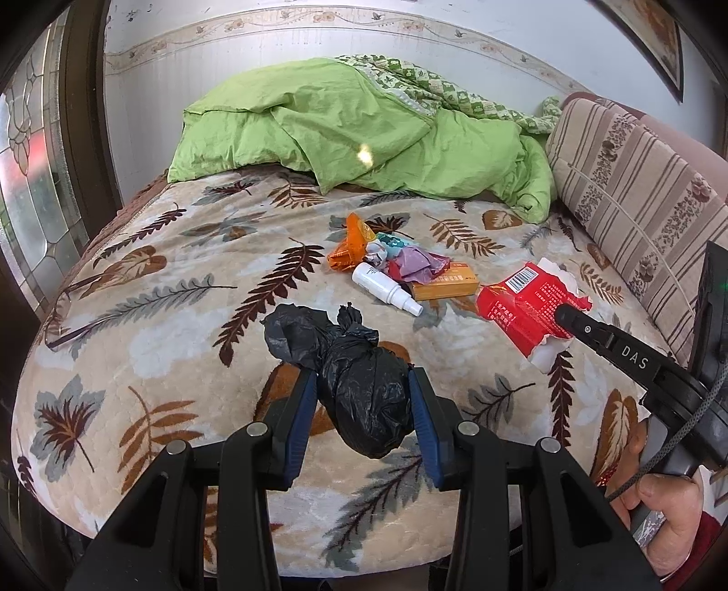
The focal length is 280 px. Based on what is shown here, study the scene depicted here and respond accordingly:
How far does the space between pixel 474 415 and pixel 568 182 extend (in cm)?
75.4

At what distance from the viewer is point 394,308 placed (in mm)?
347

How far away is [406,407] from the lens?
10.9cm

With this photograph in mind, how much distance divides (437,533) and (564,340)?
0.609 ft

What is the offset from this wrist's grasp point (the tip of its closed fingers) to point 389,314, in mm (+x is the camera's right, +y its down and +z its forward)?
(32, -21, 207)

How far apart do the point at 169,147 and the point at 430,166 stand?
3.025ft

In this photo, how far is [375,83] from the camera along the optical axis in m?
0.568

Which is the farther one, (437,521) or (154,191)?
(154,191)

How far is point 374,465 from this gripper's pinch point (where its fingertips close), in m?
0.119

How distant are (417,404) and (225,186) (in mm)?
655

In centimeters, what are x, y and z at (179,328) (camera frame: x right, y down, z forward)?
(-21.2, 2.9, 27.2)

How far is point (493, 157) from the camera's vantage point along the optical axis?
609 mm

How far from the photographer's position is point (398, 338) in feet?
1.016

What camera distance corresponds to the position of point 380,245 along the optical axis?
14.45 inches

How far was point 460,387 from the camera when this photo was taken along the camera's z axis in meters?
0.264

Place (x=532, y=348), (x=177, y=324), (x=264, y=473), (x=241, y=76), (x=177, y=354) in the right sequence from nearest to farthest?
(x=264, y=473) < (x=532, y=348) < (x=177, y=354) < (x=177, y=324) < (x=241, y=76)

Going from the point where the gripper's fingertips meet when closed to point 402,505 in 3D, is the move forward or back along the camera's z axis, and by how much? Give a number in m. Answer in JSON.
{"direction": "forward", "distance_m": 0.049}

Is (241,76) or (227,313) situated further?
(241,76)

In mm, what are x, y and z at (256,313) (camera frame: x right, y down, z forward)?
(-123, 12, 308)

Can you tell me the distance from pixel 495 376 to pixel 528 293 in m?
0.114

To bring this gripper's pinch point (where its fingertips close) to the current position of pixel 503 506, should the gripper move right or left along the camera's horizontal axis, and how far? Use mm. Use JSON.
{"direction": "right", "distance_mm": 32}

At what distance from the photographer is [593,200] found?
527 mm

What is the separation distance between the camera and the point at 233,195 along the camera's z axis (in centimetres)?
52.4

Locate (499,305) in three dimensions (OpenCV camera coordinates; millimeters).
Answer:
(106, 2, 201)

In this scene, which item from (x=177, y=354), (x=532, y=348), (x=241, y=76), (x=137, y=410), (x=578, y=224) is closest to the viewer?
(x=532, y=348)

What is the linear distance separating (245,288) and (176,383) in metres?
0.154
